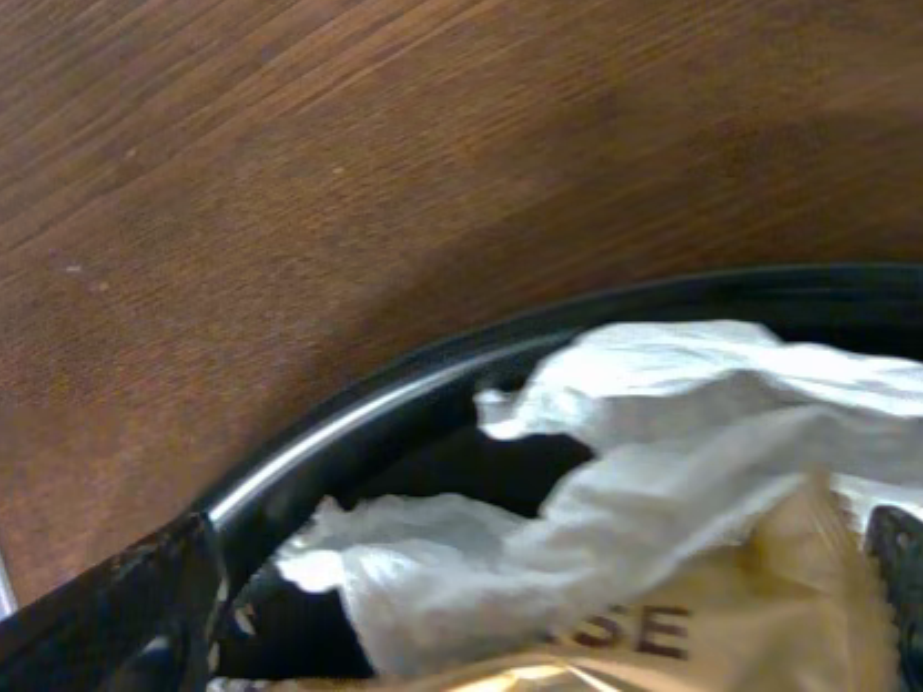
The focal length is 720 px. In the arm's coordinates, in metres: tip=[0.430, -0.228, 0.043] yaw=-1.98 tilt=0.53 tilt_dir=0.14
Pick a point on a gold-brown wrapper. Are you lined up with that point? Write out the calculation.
Gold-brown wrapper: at (764, 617)
Where the gripper would land: (571, 513)
Error right in the picture ≈ 0.029 m
Error up in the picture ≈ -0.006 m
Picture right, in the arm's axes = (cos(yaw), sin(yaw)) = (cos(-1.98), sin(-1.98)) = (-0.398, -0.917)
Picture up, in the arm's axes = (-sin(yaw), cos(yaw)) = (0.917, -0.398)
Move = error right * picture right + error up * picture up = 0.029 * (-0.398, -0.917) + (-0.006) * (0.917, -0.398) = (-0.017, -0.024) m
Target = tip + move = (0.430, -0.228) + (-0.017, -0.024) = (0.413, -0.252) m
Length of the move = sqrt((-0.017)^2 + (-0.024)^2) = 0.029 m
Lined up (within 0.02 m)? 0.029 >= 0.02, so no
